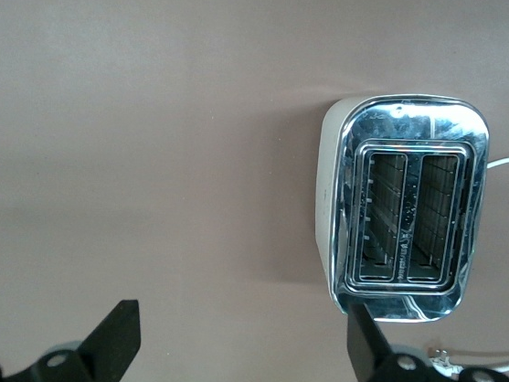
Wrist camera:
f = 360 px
Measured sideways from the fingers, the position of the toaster located at [400, 208] is 148 mm to the right.
Measured along the approach axis, the fingertips are short of the toaster located at [400, 208] by 203 mm.
